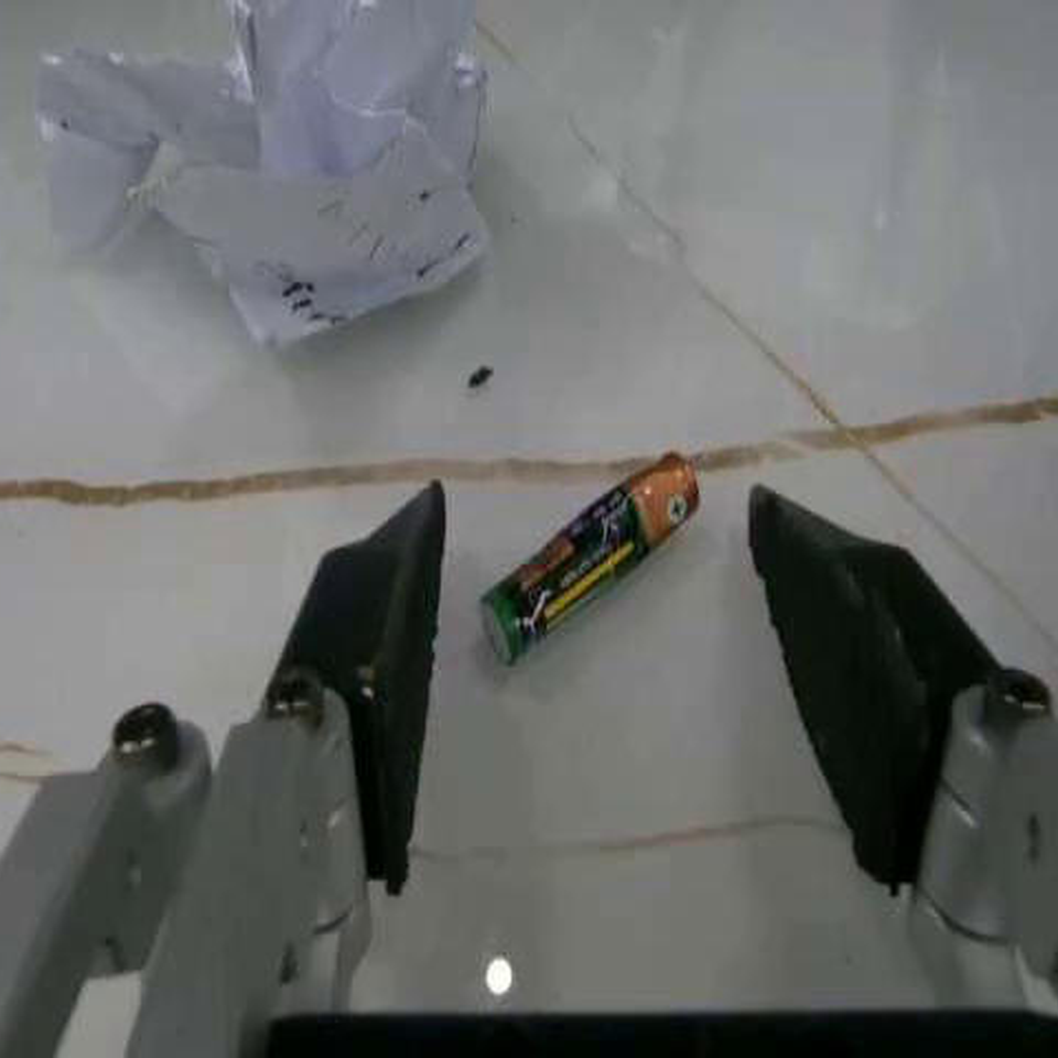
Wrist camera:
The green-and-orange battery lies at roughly 13.1 cm from the camera.
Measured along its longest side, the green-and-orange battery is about 4.8 cm.
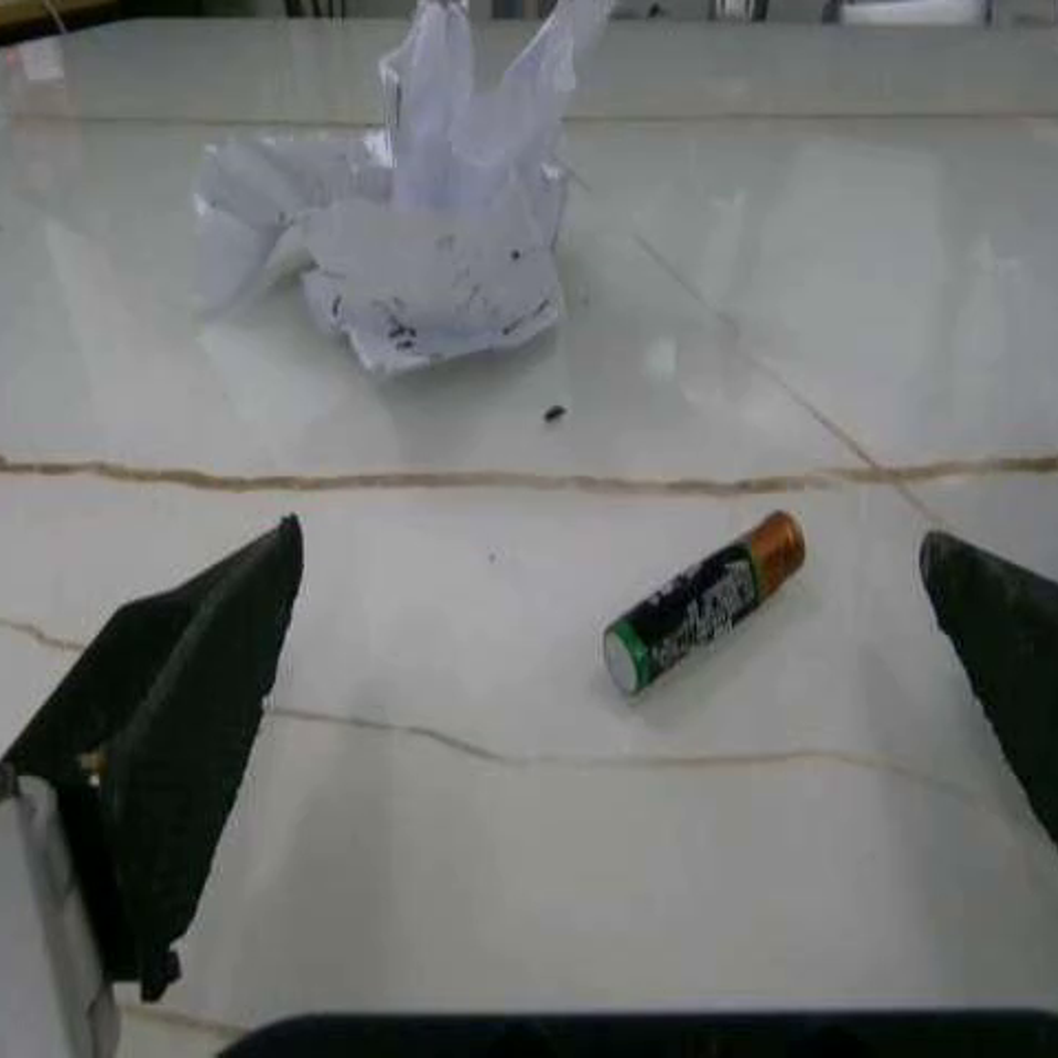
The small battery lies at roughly 13.2 cm from the camera.
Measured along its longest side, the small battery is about 4.6 cm.
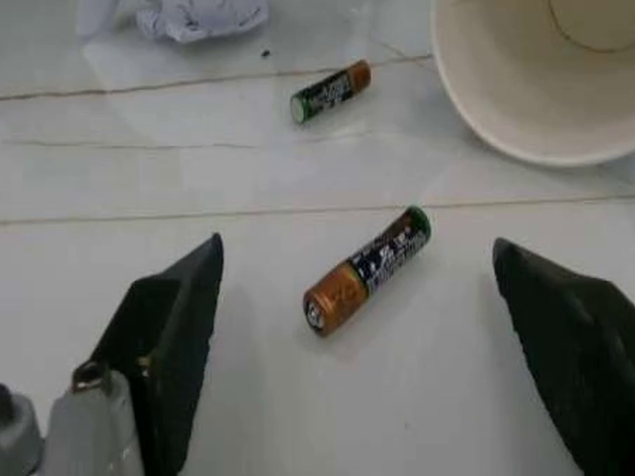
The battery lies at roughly 12.7 cm from the camera.
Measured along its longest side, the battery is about 4.6 cm.
